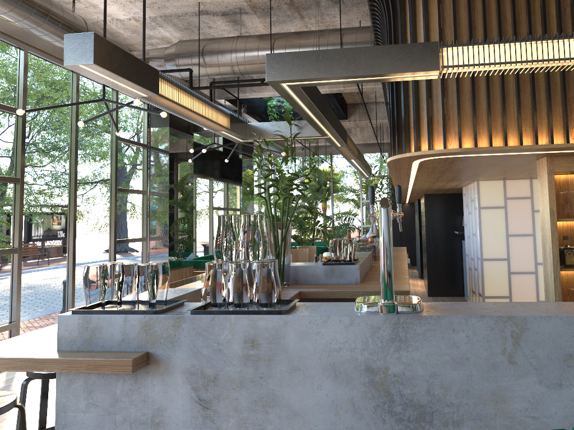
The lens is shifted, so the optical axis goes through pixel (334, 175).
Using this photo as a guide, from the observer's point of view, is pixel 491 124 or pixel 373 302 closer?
pixel 373 302

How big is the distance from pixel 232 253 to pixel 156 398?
67 centimetres

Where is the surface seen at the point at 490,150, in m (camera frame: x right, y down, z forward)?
(1.07, -0.17, 3.43)

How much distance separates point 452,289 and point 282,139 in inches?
254

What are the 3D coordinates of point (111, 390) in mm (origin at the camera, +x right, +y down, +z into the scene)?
(-941, 912, 2106)

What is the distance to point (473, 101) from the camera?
3484 millimetres

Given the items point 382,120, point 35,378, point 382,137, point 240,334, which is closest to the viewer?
point 240,334

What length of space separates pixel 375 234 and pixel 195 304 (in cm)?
534

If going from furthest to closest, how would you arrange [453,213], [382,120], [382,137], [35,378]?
[382,137], [382,120], [453,213], [35,378]

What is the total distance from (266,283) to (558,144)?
7.50 feet

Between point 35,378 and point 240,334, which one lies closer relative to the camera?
point 240,334

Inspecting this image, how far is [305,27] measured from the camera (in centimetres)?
745

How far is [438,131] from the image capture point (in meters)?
3.59

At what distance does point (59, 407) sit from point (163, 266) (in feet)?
2.34

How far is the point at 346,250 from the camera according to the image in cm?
417

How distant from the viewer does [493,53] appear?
2.47m

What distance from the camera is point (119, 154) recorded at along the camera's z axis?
800cm

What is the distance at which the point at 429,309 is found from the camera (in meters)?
2.08

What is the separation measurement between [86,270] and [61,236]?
508cm

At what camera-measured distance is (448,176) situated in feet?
18.1

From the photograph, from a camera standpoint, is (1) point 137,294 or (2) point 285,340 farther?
(1) point 137,294

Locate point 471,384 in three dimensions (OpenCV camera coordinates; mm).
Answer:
(528, 806, 1910)

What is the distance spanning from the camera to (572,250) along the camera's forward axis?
12.7ft
